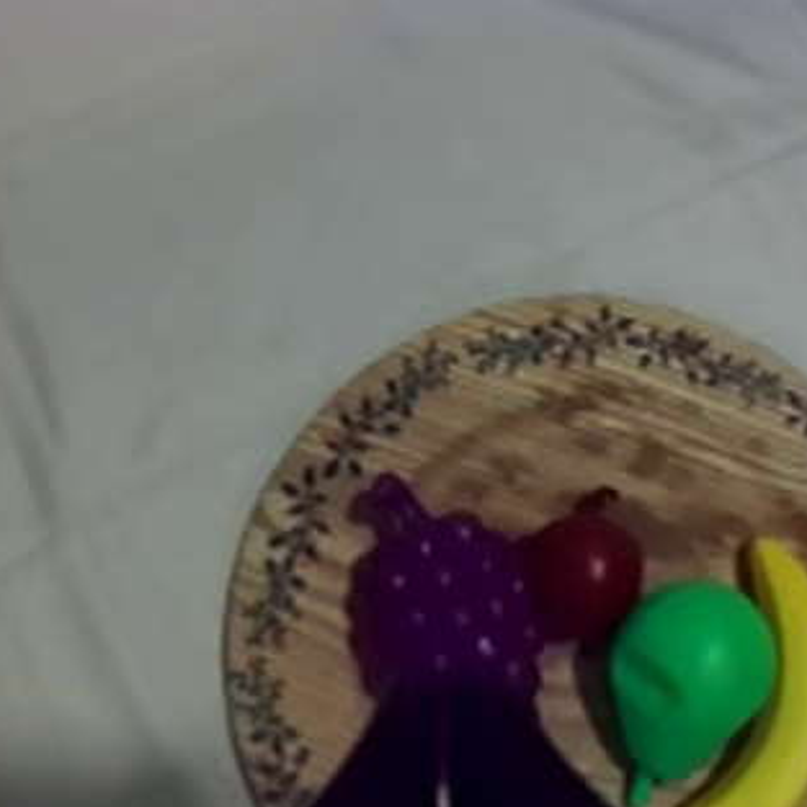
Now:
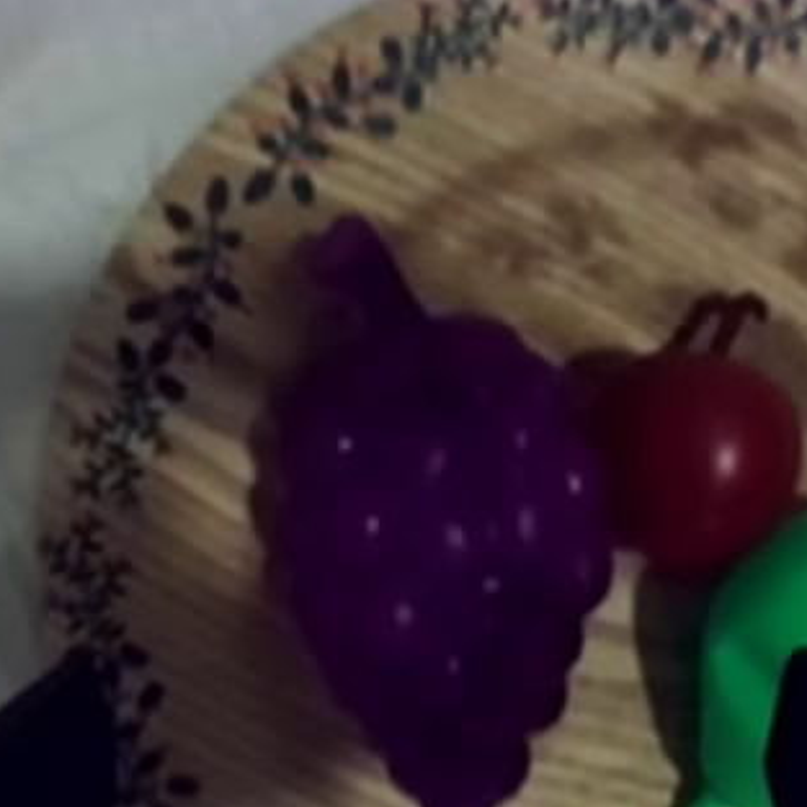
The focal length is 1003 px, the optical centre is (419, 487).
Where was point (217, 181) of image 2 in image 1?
[308, 468]
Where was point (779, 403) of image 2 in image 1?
[627, 540]
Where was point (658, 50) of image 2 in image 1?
[536, 362]
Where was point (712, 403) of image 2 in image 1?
[586, 541]
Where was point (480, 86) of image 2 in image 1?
[443, 399]
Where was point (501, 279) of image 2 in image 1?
[468, 503]
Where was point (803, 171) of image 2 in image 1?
[629, 414]
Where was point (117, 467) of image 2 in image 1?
[271, 628]
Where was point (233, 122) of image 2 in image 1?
[311, 435]
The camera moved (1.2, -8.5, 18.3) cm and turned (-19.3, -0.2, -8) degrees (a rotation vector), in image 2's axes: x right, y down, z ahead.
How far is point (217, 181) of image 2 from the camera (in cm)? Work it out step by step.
In image 1: (308, 468)
Lens distortion: too large to triangulate
Depth by eye ≈ 22.6 cm
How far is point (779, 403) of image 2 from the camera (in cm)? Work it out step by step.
In image 1: (627, 540)
Lens distortion: too large to triangulate
Depth by eye ≈ 20.5 cm
